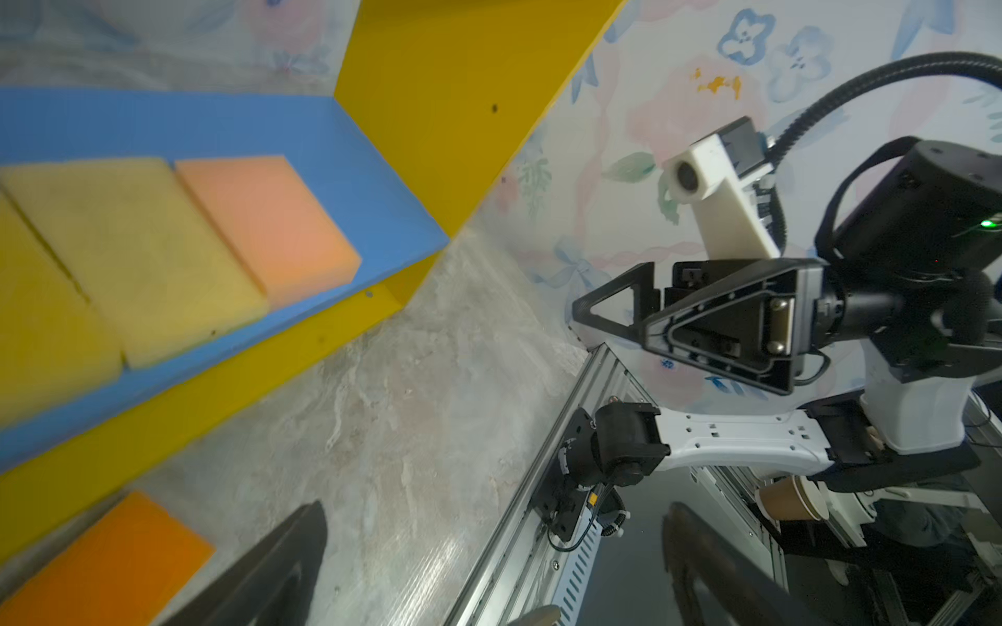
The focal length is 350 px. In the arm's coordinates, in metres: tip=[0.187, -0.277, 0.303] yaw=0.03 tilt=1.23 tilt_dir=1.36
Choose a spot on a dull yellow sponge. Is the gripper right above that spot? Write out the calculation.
Dull yellow sponge: pixel (112, 214)
Going straight down, the gripper lands at: (284, 596)
Gap right in the image ≈ -0.166 m
Gap up in the image ≈ 0.146 m
Image right, in the arm's axes = (cos(yaw), sin(yaw)) = (cos(0.03), sin(0.03)) = (1.000, 0.030)
Image up, in the arm's axes = (-sin(yaw), cos(yaw)) = (-0.030, 1.000)
Move = gap right · image right + gap up · image up = -0.166 · (1.000, 0.030) + 0.146 · (-0.030, 1.000) = (-0.170, 0.141) m
Target = tip + move = (0.187, -0.277) + (-0.170, 0.141) = (0.017, -0.136) m
Distance to move = √((-0.170)² + 0.141²) = 0.221 m
Lined up (within 0.02 m)? 0.221 ≥ 0.02, so no
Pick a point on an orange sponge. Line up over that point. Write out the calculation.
Orange sponge: pixel (259, 205)
Going straight down, the gripper lands at: (284, 596)
Gap right in the image ≈ -0.111 m
Gap up in the image ≈ 0.190 m
Image right, in the arm's axes = (cos(yaw), sin(yaw)) = (cos(0.03), sin(0.03)) = (1.000, 0.030)
Image up, in the arm's axes = (-sin(yaw), cos(yaw)) = (-0.030, 1.000)
Move = gap right · image right + gap up · image up = -0.111 · (1.000, 0.030) + 0.190 · (-0.030, 1.000) = (-0.117, 0.187) m
Target = tip + move = (0.187, -0.277) + (-0.117, 0.187) = (0.070, -0.090) m
Distance to move = √((-0.117)² + 0.187²) = 0.221 m
Lined up before the move (within 0.02 m)? 0.221 ≥ 0.02, so no
